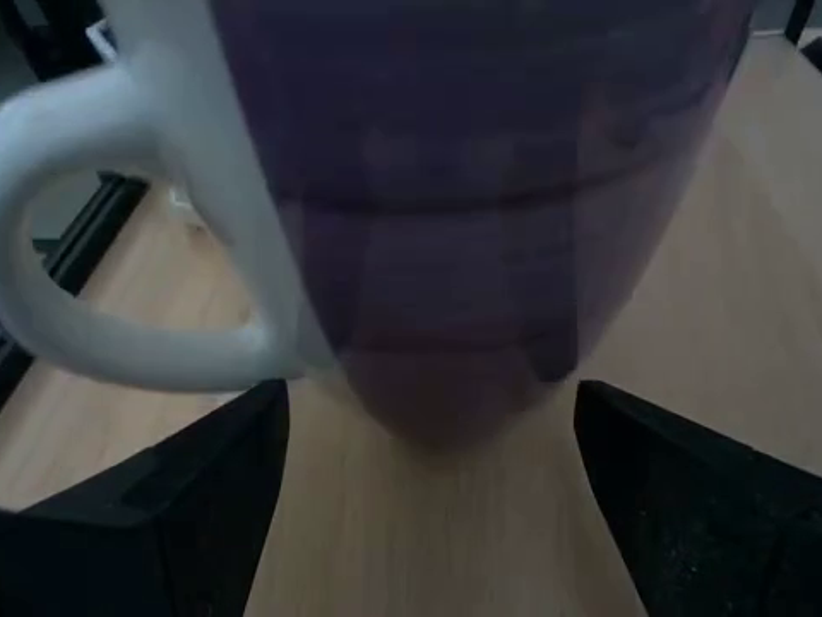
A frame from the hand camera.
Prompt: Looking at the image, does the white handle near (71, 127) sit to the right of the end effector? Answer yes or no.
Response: No

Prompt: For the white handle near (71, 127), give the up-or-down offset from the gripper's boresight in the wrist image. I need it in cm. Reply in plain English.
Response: To line the gripper up with the white handle near (71, 127) in its own frame, it must move 5.4 cm up.

